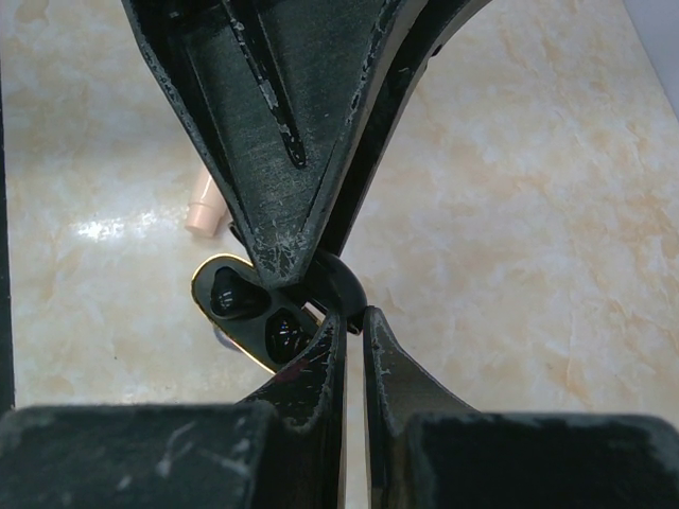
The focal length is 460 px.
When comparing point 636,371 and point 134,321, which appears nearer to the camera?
point 134,321

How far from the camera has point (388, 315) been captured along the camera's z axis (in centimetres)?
41.1

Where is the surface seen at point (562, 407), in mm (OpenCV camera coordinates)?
(204, 140, 402)

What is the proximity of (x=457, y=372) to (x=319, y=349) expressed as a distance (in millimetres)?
326

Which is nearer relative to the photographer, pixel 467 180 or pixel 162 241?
pixel 162 241

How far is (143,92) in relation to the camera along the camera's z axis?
45.0 centimetres

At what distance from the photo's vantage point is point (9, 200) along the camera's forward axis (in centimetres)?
40.6

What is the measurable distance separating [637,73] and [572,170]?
17.7 cm

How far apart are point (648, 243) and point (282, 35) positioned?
1.611 feet

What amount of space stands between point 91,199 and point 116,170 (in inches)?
1.34

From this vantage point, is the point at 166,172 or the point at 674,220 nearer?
the point at 166,172

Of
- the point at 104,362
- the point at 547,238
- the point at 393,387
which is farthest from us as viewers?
the point at 547,238

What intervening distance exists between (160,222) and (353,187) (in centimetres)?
31.2

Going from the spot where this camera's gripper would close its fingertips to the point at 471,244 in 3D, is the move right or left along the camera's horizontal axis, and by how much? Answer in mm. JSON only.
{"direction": "right", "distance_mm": 123}

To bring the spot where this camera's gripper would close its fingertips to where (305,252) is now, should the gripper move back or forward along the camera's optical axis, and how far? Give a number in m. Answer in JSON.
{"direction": "back", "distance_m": 0.024}

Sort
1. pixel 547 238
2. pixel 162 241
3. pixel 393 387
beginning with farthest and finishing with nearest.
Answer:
pixel 547 238, pixel 162 241, pixel 393 387

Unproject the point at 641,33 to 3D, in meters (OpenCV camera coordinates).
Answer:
(0.378, -0.278, 0.546)

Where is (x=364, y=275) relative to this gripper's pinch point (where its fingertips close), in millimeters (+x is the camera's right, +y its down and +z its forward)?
(17, -3, 271)

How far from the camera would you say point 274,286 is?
0.13 m

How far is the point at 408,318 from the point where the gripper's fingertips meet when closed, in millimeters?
272

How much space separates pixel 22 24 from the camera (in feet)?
1.50

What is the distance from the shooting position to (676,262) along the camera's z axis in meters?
0.46

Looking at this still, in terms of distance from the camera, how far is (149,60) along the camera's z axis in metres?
0.11

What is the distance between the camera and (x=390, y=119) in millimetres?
141

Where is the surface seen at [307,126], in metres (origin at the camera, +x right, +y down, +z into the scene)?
(-0.008, -0.032, 0.116)

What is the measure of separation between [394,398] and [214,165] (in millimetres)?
77

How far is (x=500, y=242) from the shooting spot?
0.44 metres
